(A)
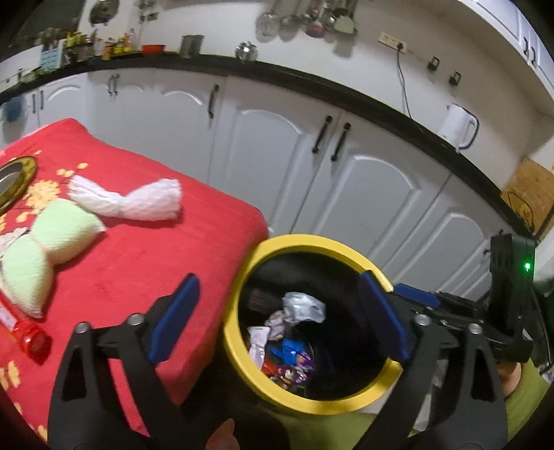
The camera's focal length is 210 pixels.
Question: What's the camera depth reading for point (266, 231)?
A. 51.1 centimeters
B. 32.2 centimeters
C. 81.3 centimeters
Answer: B.

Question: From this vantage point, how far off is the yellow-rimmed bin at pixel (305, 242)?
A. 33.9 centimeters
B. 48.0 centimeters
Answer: A.

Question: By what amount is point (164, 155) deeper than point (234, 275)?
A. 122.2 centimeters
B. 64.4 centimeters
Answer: B.

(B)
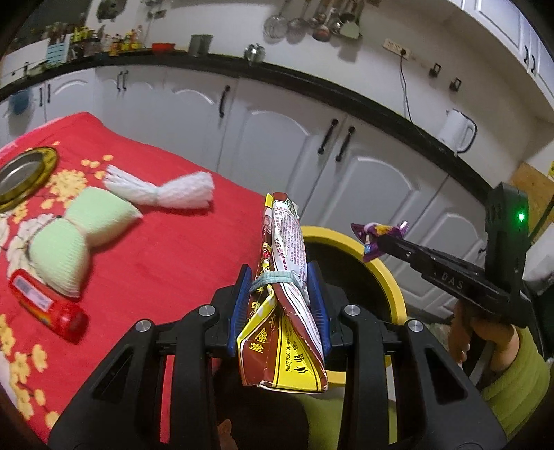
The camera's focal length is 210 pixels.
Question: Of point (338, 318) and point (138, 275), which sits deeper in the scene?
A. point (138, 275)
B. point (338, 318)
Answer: A.

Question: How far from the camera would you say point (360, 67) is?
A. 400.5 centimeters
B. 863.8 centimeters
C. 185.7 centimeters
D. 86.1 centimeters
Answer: D.

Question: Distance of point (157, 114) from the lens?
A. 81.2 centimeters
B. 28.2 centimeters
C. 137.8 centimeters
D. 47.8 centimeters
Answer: A.

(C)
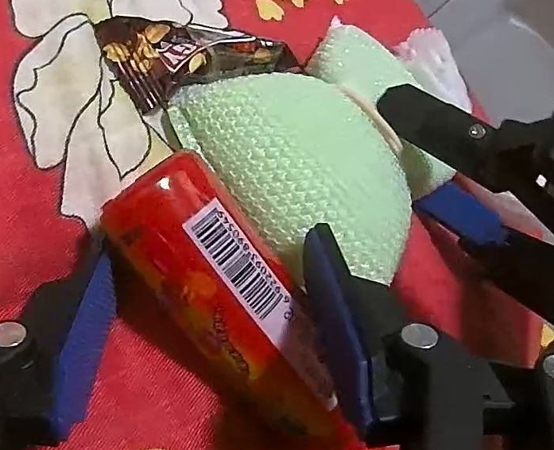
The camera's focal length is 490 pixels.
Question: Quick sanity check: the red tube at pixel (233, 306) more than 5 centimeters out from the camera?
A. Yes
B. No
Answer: A.

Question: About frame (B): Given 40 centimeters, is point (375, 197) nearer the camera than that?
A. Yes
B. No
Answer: B.

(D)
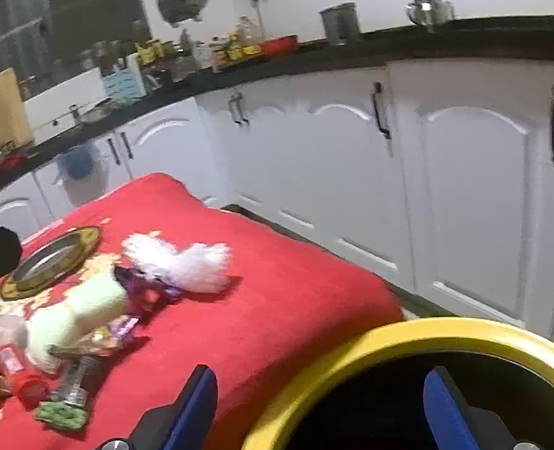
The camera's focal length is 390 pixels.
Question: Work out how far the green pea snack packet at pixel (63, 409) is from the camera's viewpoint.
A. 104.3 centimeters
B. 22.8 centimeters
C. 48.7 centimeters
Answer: B.

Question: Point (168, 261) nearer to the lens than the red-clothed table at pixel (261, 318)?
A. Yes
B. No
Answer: B.

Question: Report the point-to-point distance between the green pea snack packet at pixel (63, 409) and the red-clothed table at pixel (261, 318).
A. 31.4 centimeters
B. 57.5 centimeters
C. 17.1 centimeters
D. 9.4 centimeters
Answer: C.

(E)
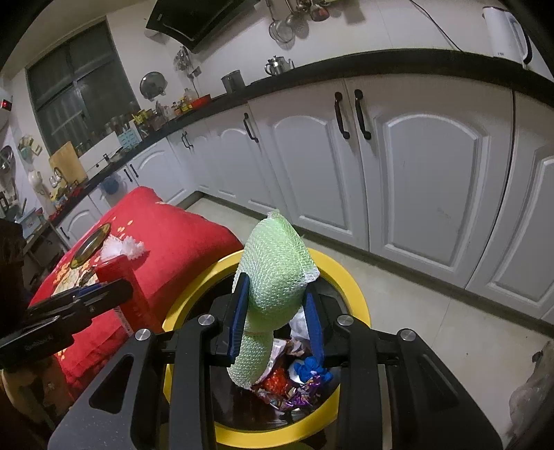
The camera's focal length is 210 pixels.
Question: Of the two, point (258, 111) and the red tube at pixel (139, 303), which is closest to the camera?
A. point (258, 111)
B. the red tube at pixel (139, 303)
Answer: B.

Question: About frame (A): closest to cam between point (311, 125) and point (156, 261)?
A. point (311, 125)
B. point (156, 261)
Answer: B.

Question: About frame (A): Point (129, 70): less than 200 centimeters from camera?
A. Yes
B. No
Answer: A.

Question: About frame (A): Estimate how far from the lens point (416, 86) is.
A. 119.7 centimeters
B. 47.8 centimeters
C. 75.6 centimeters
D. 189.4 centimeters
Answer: C.

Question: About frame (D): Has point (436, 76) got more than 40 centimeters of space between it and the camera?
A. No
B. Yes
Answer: B.

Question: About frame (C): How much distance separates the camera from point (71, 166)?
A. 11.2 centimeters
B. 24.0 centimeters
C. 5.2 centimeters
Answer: A.

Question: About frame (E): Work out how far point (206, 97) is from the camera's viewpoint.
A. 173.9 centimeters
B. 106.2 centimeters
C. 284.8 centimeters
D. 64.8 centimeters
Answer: B.

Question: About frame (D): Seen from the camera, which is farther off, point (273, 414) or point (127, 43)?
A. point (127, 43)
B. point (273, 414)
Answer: A.

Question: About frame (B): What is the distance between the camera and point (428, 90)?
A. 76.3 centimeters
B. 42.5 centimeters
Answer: A.

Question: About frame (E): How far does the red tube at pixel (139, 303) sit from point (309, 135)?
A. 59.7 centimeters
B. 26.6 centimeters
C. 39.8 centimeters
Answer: A.

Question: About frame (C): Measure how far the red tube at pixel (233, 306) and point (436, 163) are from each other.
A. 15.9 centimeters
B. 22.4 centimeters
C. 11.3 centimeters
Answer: C.

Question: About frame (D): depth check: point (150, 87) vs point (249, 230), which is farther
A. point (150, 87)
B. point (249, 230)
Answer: A.

